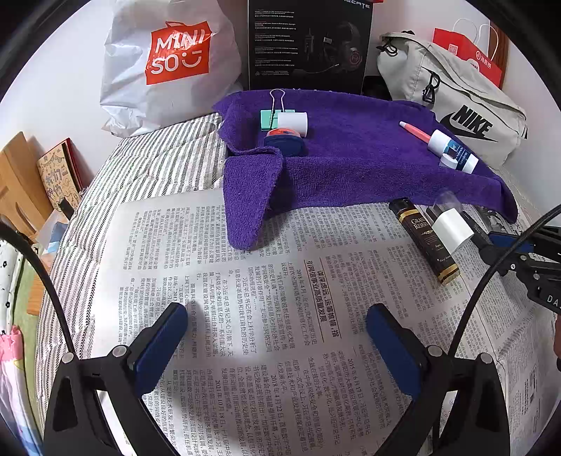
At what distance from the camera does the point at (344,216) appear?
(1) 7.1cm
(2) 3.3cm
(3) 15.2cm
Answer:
(3)
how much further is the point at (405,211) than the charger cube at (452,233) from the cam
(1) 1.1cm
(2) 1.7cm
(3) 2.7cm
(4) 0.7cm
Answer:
(3)
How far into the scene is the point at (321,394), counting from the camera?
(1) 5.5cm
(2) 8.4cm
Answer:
(2)
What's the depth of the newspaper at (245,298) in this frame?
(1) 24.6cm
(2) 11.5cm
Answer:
(2)
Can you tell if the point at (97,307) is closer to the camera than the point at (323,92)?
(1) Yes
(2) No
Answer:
(1)
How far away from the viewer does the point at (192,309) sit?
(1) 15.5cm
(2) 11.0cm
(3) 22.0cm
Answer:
(2)
